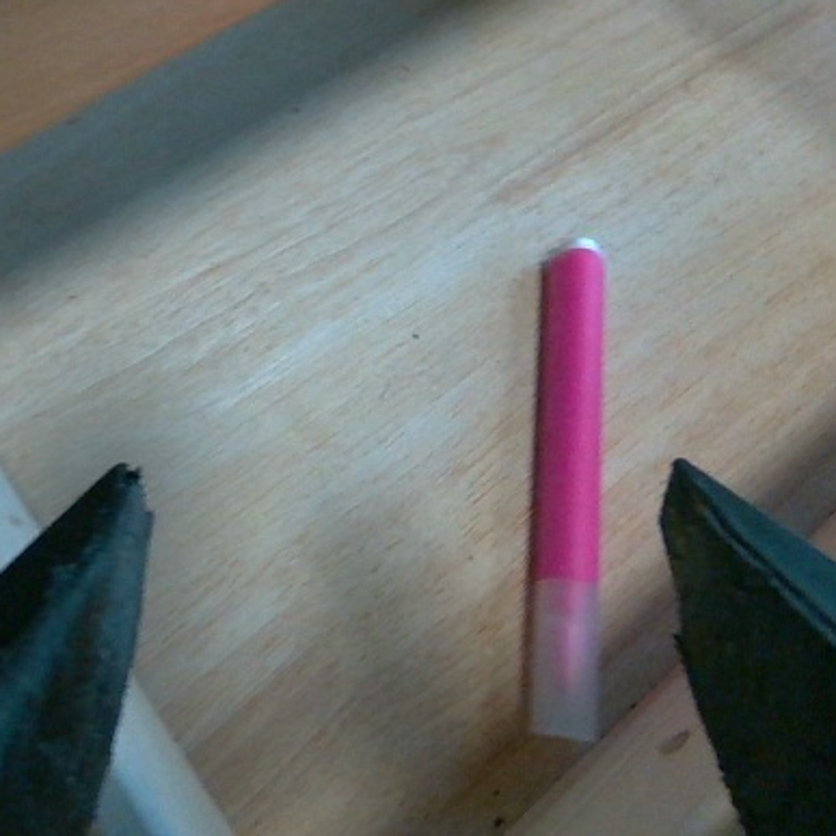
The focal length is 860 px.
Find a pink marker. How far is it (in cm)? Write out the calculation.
Pixel: (564, 513)
Edges: (563, 735), (570, 245)
Size in the image = sqrt((570 - 563)^2 + (735 - 245)^2) = 490 px
Real size ≈ 13.3 cm
Depth = focal length * real size / size in the image = 860 * 13.3 / 490 = 23.3 cm
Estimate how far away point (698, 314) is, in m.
0.252
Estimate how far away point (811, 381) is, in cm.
24.5
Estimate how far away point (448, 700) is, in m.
0.208
